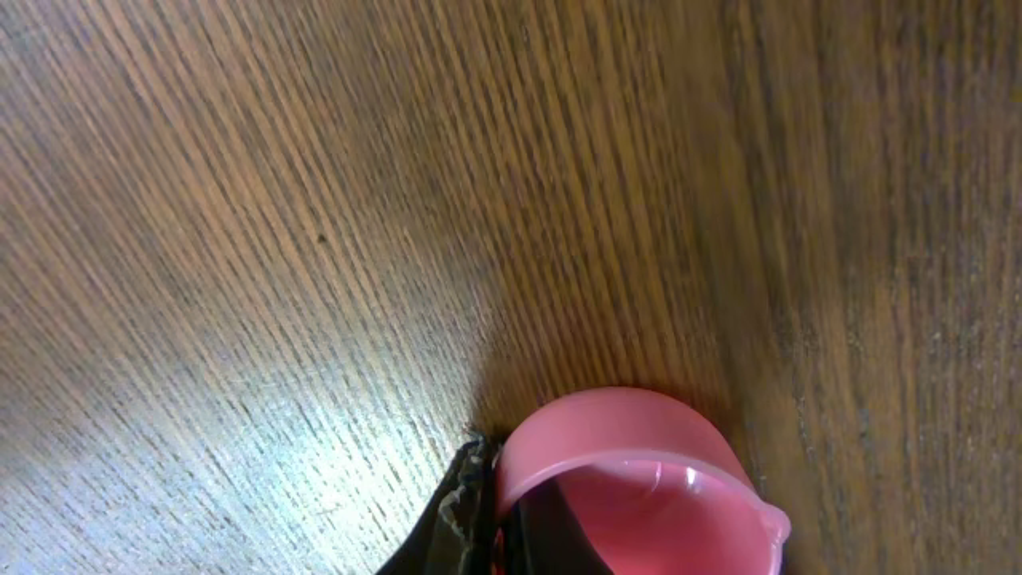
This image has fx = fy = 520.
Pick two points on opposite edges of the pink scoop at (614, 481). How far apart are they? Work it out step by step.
Real span: about 4.1 cm
Edge pixels: (499, 481), (748, 481)
Span in pixels = 748 - 499 = 249 px
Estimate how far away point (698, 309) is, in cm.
8.9
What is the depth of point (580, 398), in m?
0.09
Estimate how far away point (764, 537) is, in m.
0.09
